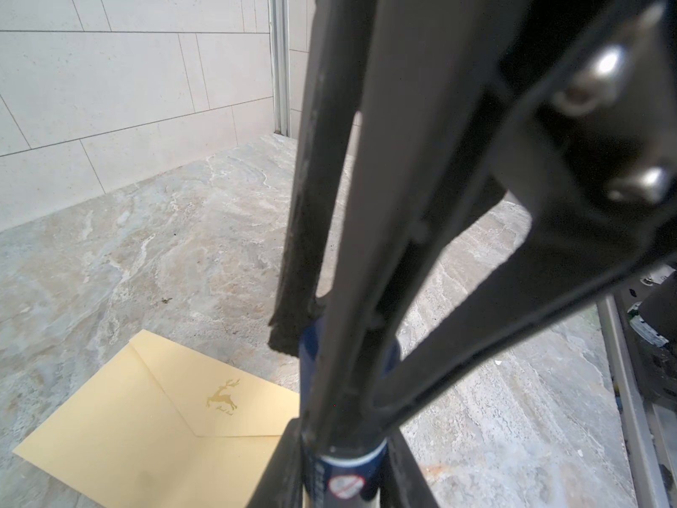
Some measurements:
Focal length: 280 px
(1) what is the distance from camera to the spot at pixel column 48, row 224 minus the distance to the spot at pixel column 11, row 480
(1) 380 mm
(2) 215 mm
Solution: (2) 215 mm
